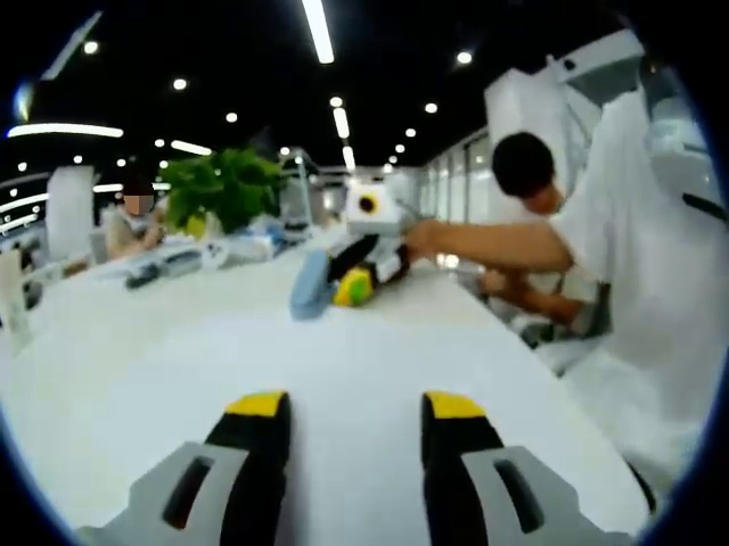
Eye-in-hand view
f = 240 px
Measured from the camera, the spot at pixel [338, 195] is 646.3cm away.
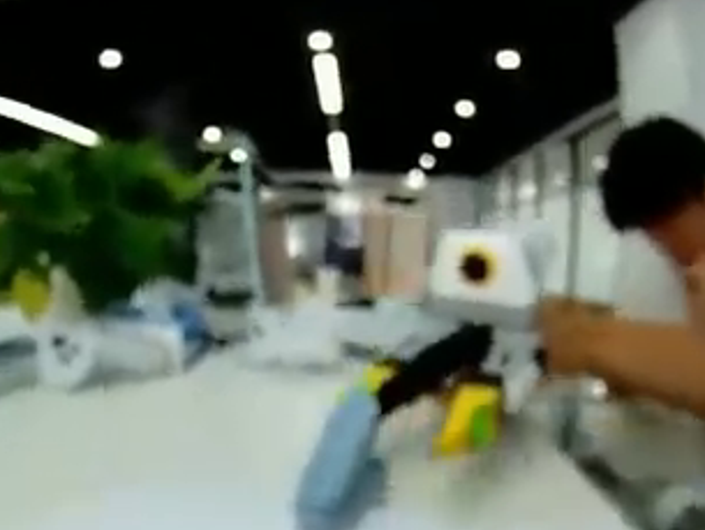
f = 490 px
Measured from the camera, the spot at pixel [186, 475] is 25.0cm away.
